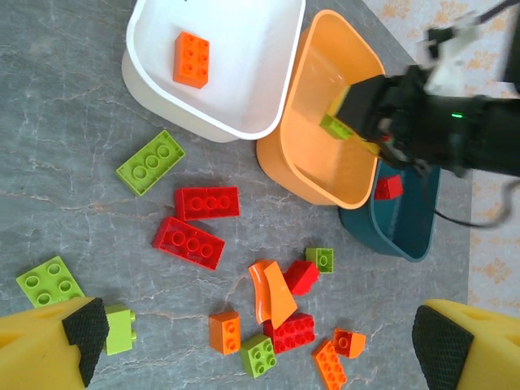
1. Does dragging the dark teal tub @ (400, 237) rightward take it away from the middle of the image? Answer in JSON.
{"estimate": "yes"}
2. Suppose the left side of the image were blacked out. Would the part of the dark teal tub @ (400, 237) be hidden? Answer in JSON.
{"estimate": "no"}
